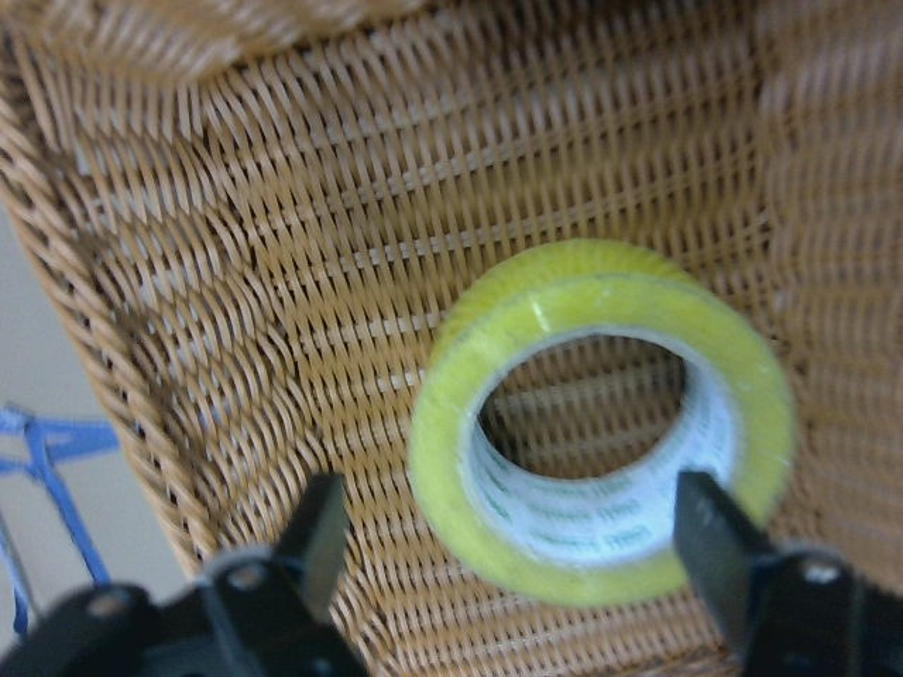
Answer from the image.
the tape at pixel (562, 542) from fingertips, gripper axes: Right 20 mm, down 40 mm and forward 51 mm
